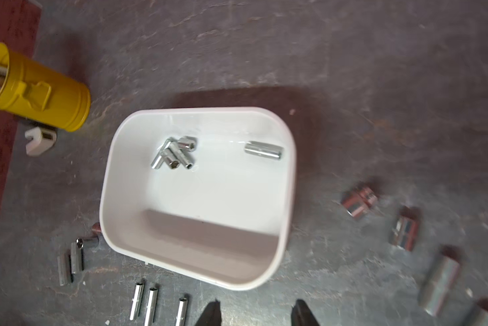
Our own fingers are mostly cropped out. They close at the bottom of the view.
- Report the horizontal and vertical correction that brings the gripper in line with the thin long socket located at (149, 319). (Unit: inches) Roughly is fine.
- 6 inches to the left, 8 inches down.
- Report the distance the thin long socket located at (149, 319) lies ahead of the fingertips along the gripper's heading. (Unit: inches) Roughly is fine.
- 5 inches.
